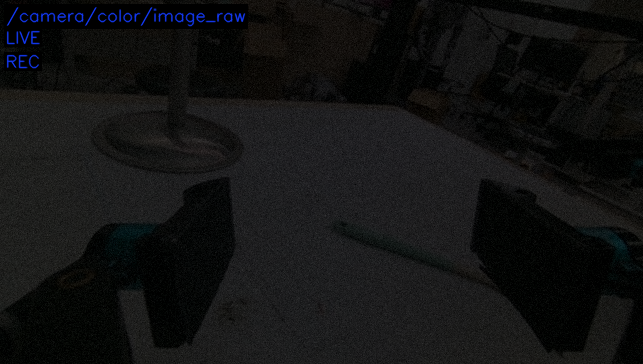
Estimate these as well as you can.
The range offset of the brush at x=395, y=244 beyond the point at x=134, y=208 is 0.039m.
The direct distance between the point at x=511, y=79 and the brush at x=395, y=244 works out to 3.801m.
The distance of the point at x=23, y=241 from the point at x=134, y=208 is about 0.066m.
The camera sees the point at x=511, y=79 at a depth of 3.383m.
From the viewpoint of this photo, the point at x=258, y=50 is 2.122m away.
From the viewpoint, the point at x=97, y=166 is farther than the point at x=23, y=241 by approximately 0.085m.
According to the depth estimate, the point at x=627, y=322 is 0.287m from the camera.
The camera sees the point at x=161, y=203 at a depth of 0.262m.
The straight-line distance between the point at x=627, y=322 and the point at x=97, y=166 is 0.481m.
